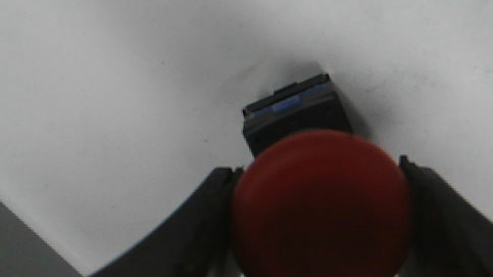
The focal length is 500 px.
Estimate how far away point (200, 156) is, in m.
0.18
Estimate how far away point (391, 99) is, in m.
0.18
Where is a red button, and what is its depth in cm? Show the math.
Position in the image: (322, 201)
Edge pixels: (232, 220), (410, 220)
Size in the image = 410 - 232 = 178 px
True size ~ 3.8 cm
Distance from the camera = focal length * true size / size in the image = 500 * 3.8 / 178 = 10.7 cm
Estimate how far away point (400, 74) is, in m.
0.18
